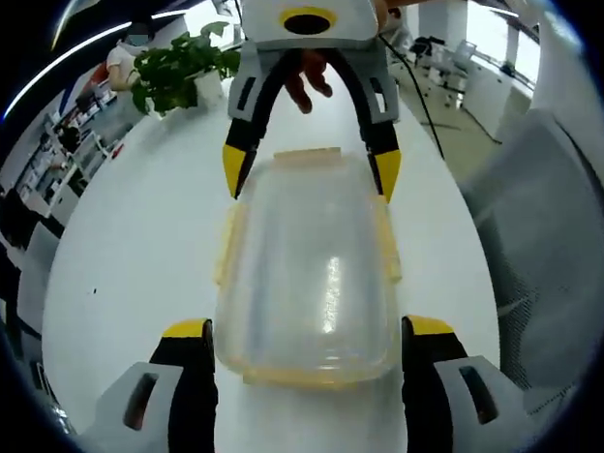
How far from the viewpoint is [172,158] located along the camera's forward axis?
0.37 metres

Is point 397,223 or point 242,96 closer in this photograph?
point 242,96

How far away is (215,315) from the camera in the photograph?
0.18 meters

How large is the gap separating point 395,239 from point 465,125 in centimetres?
254.7

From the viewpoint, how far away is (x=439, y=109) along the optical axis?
1.79 metres

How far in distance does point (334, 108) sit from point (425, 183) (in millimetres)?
248

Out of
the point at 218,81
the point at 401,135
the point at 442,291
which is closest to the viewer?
the point at 442,291

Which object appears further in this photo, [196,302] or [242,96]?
[196,302]

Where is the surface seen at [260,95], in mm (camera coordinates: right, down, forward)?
(-31, -95, 126)

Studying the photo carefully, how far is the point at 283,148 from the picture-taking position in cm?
30.9

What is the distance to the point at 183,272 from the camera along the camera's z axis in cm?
21.5

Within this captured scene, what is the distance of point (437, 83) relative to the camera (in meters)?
2.14

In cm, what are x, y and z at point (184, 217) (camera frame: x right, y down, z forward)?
(-17.1, -1.3, 26.4)

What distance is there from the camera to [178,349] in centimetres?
6.6

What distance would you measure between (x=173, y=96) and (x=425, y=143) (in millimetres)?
627

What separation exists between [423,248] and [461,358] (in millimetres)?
155

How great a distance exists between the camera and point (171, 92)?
0.39 metres

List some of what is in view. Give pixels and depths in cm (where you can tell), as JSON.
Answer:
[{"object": "container", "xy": [308, 268]}, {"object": "white tabletop", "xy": [138, 234], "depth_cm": 26.4}]
